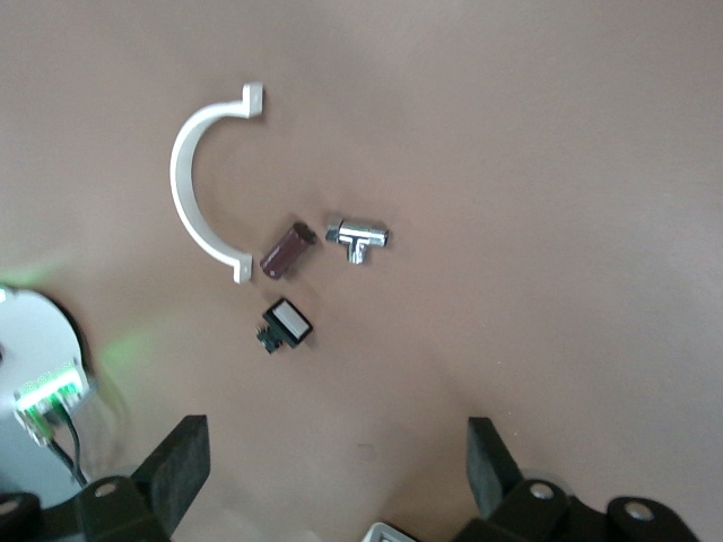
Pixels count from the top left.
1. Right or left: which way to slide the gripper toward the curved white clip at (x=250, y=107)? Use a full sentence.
The lateral correction needed for the curved white clip at (x=250, y=107) is to the left.
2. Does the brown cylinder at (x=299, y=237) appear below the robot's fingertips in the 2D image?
No.
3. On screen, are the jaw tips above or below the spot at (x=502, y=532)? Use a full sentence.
In the 2D image, the jaw tips are above the spot at (x=502, y=532).
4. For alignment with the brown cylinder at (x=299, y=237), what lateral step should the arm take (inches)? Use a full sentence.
Lining my fingers up with the brown cylinder at (x=299, y=237) takes a sideways move of 2.1 in to the left.
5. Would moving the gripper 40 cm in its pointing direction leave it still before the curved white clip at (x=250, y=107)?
No
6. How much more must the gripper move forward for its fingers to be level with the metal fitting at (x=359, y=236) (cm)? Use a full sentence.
Along the gripper's pointing direction, the metal fitting at (x=359, y=236) lies ahead of the fingertips by 25.1 cm.
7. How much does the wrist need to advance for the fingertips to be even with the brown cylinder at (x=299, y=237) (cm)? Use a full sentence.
The gripper's remaining advance to be level with the brown cylinder at (x=299, y=237) is 26.9 cm.
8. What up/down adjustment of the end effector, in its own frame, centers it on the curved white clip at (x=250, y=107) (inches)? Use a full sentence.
The gripper's vertical error to the curved white clip at (x=250, y=107), expressed in its own frame, is 7.7 in up.
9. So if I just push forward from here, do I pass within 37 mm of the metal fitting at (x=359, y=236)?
No
